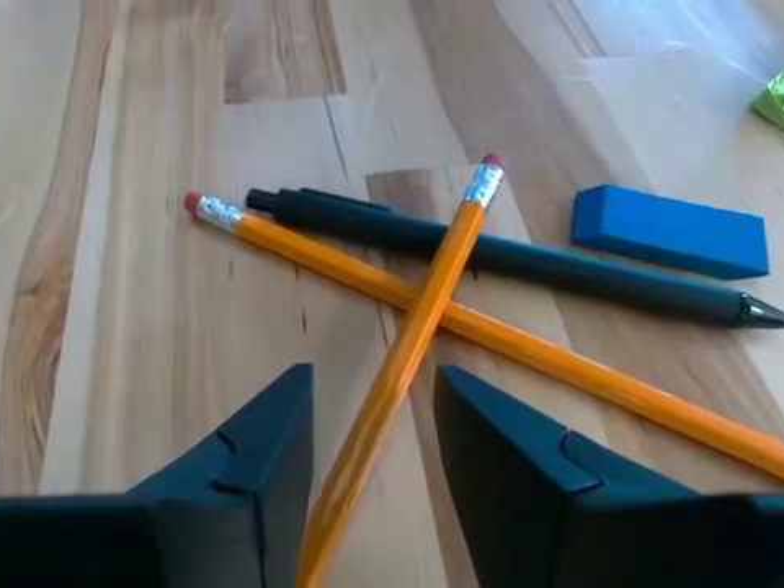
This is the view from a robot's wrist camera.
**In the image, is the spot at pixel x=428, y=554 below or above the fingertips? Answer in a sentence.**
In the image, the spot at pixel x=428, y=554 is below the fingertips.

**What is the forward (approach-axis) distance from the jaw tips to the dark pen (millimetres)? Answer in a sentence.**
Along where the gripper points, the separation between its tips and the dark pen is 54 millimetres.

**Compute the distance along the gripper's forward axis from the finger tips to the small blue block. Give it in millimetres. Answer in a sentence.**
In the gripper's forward direction, the gap from the tips to the small blue block measures 47 millimetres.

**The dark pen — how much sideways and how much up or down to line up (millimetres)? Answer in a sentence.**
Relative to where the gripper currently aims, the dark pen lies 3 millimetres left and 22 millimetres up.

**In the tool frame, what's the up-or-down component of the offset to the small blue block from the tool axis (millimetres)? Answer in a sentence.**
In the end effector's frame, the small blue block's up/down displacement from the approach line is 20 millimetres up.

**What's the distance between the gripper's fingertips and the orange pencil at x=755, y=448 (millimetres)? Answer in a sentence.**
The orange pencil at x=755, y=448 is located 86 millimetres from the end effector's fingertips.

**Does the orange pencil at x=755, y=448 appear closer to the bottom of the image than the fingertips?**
Yes.

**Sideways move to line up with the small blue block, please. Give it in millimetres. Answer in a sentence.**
To be in line with the small blue block, the fingertips should slide 87 millimetres right.

